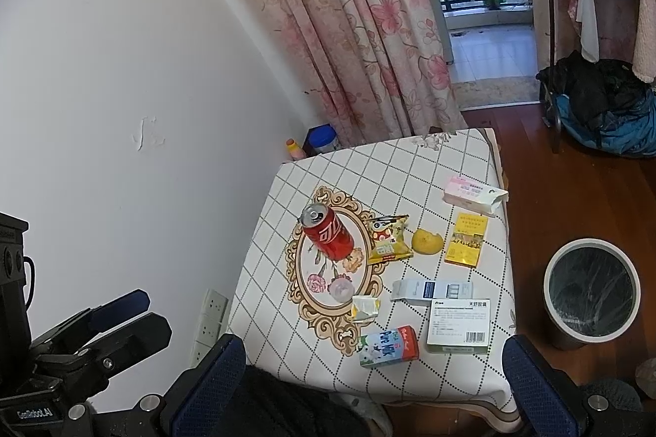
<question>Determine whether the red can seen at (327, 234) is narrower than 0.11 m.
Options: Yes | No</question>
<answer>Yes</answer>
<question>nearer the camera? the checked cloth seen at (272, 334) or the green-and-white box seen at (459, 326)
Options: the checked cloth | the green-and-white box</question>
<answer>the green-and-white box</answer>
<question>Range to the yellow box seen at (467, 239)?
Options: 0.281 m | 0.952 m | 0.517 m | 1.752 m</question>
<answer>0.517 m</answer>
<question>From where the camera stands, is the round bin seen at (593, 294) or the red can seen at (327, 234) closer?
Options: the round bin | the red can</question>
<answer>the red can</answer>
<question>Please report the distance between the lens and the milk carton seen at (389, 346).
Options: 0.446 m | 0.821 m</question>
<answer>0.446 m</answer>
